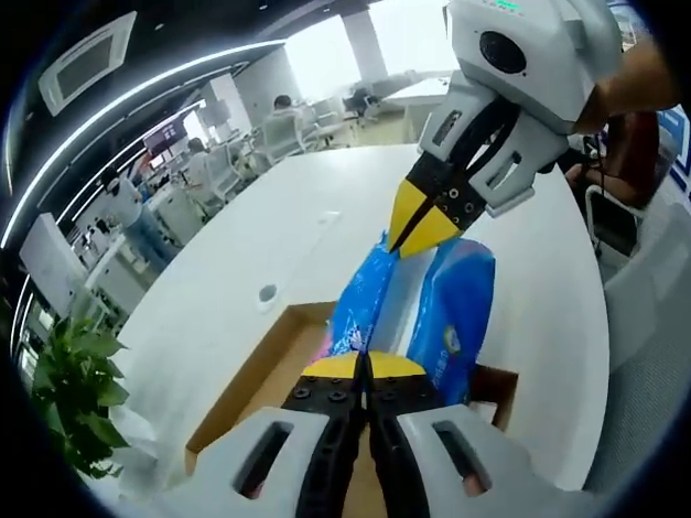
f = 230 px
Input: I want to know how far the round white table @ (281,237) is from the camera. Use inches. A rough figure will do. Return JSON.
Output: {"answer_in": 22}
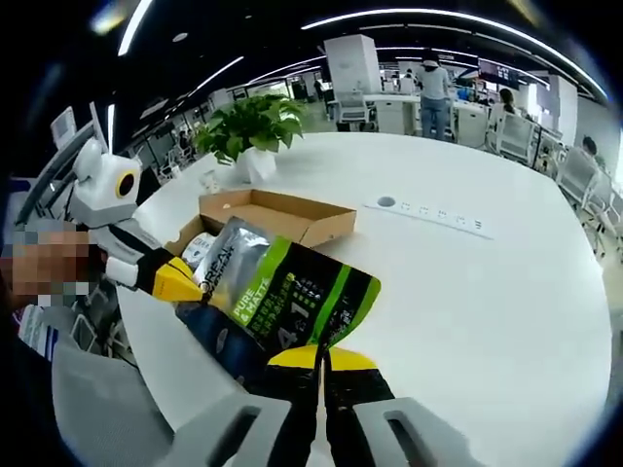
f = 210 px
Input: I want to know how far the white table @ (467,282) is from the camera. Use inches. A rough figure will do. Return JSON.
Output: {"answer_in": 10}
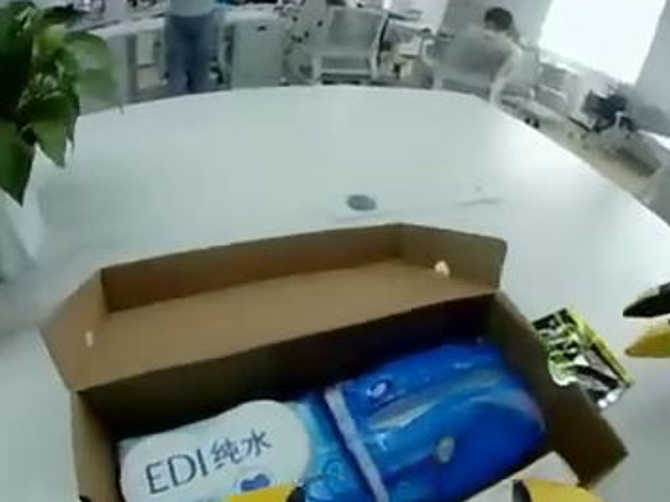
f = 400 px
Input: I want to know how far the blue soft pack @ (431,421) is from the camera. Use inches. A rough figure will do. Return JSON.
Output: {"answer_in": 9}
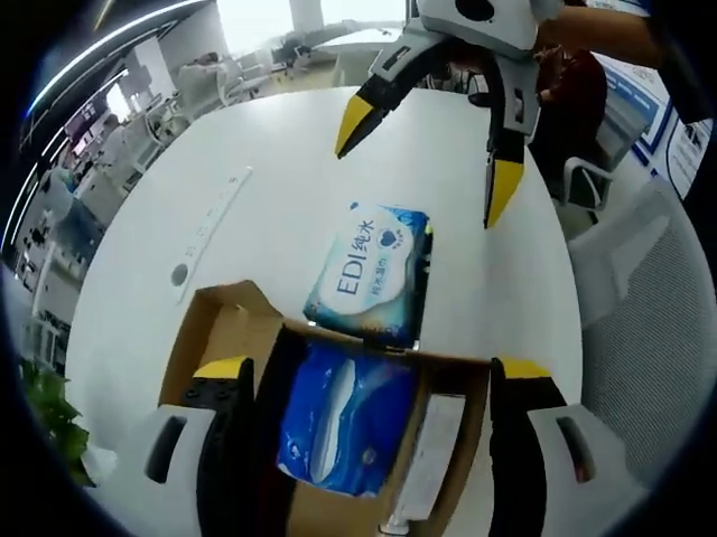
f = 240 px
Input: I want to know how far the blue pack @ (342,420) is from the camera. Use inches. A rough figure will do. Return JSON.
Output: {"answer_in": 6}
